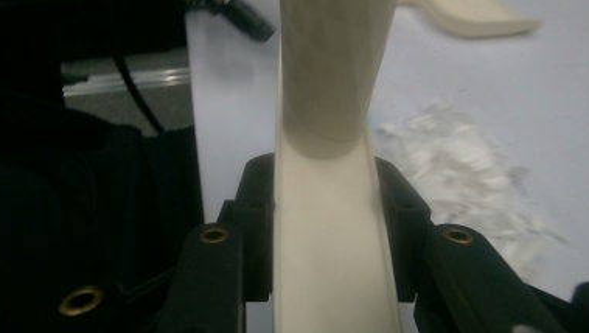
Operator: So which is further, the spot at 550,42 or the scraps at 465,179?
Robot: spot at 550,42
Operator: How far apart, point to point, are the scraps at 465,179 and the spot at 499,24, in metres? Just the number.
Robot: 0.196
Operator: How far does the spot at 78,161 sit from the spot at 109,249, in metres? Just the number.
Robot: 0.096
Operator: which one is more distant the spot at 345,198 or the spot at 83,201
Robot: spot at 83,201
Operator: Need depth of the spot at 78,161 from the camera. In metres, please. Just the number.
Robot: 0.275
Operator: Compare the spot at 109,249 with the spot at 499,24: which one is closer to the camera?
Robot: spot at 109,249
